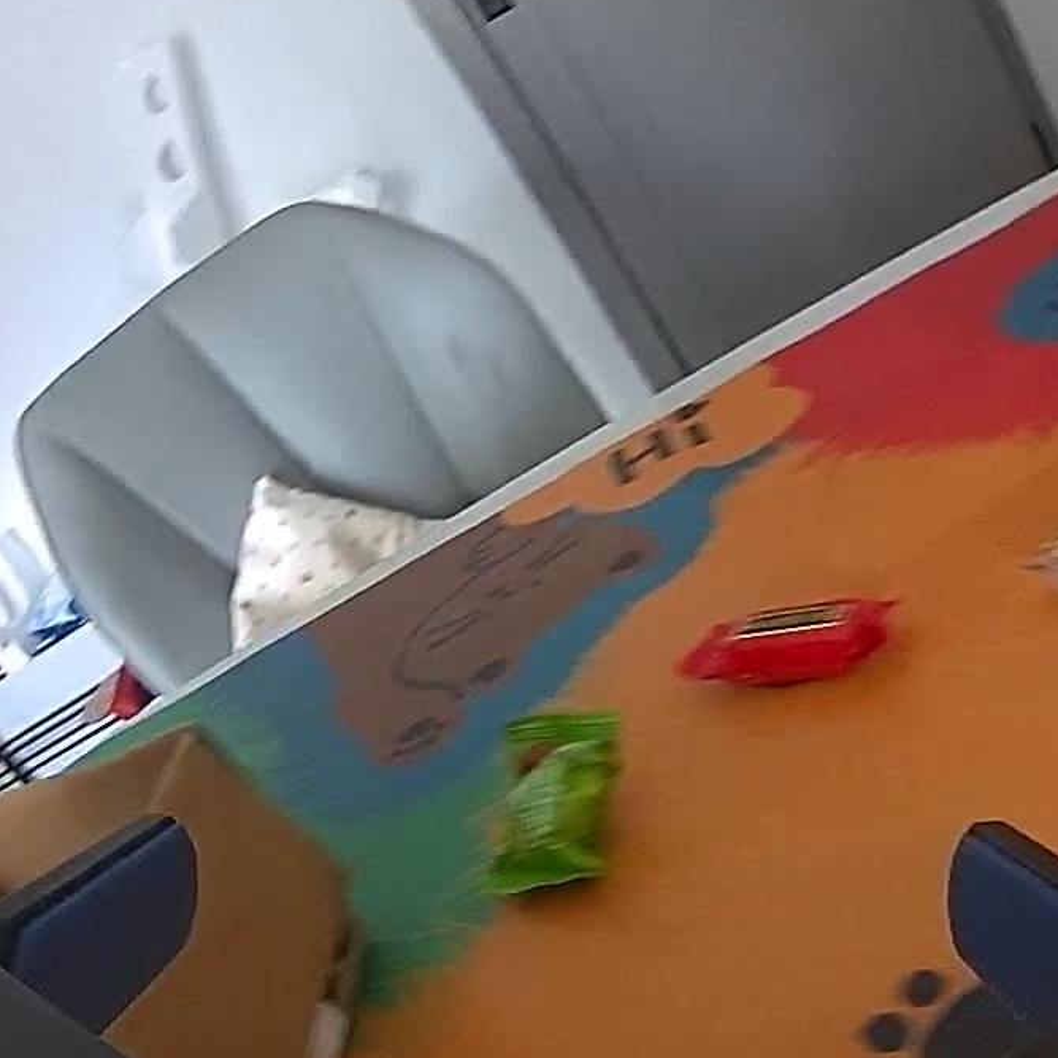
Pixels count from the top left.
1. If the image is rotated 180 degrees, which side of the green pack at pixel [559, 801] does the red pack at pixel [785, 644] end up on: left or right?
left
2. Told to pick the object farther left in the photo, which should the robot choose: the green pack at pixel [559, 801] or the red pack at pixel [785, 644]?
the green pack
